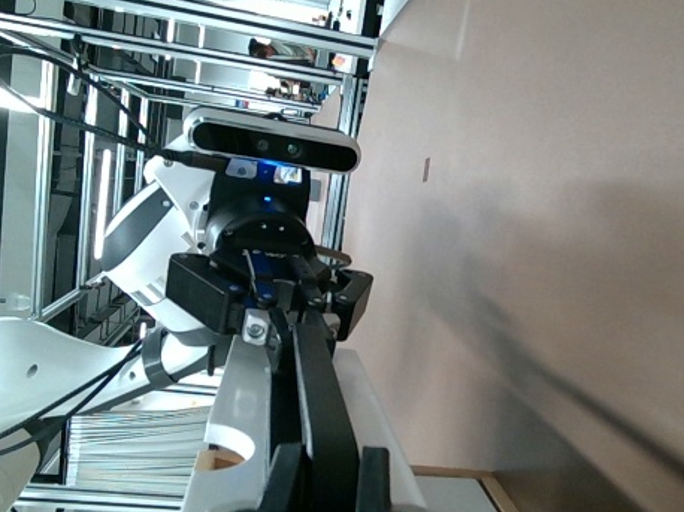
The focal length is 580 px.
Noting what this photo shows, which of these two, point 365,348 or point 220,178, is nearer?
point 220,178

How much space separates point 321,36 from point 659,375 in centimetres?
115.4

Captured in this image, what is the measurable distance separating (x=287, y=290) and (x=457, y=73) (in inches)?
17.25

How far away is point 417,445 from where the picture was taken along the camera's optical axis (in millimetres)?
605

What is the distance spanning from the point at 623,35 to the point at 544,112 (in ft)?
0.297

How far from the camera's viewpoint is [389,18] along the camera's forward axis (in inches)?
44.21

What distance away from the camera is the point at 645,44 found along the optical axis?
293mm

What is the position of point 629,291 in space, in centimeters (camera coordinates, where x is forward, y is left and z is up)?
(27.9, -14.3, -1.8)

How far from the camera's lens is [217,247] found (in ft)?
1.029

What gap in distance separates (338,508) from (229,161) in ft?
0.769

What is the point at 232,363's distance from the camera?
10.18 inches

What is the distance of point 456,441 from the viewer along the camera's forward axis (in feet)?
1.611

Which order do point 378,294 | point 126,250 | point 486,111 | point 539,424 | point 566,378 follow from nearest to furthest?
point 566,378 → point 539,424 → point 126,250 → point 486,111 → point 378,294

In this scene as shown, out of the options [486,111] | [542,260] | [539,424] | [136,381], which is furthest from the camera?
[136,381]

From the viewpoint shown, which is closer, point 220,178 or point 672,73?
point 672,73

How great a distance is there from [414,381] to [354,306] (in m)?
0.360

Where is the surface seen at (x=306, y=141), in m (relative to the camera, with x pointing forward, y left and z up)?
(0.337, 0.020, 0.066)

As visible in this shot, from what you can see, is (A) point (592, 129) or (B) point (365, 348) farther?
(B) point (365, 348)

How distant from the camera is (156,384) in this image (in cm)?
56.0

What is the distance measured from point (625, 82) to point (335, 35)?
3.431 ft

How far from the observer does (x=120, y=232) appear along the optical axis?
48.7 cm

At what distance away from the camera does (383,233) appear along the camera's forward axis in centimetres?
91.5

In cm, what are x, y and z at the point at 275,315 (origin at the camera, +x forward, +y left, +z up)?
(25.1, 2.8, -2.6)
